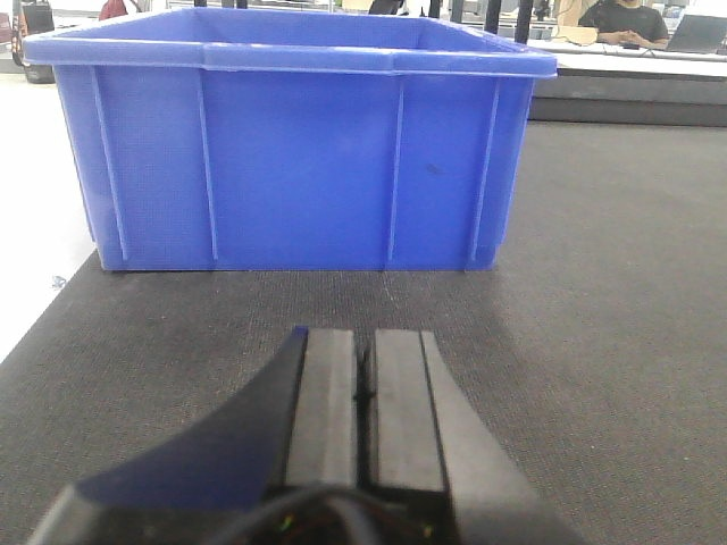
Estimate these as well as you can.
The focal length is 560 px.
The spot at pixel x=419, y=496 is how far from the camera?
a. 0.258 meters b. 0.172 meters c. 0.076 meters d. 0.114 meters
c. 0.076 meters
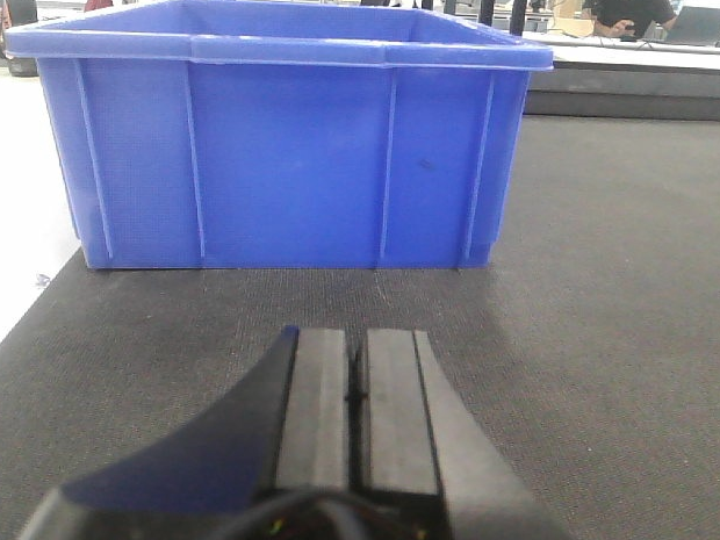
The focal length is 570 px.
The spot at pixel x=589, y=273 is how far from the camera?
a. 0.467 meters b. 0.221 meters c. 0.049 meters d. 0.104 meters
a. 0.467 meters
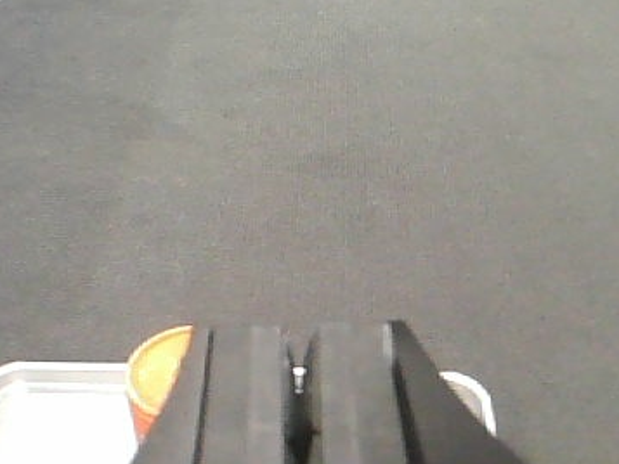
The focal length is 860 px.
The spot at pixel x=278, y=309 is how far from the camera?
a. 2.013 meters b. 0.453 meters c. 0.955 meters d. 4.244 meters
b. 0.453 meters
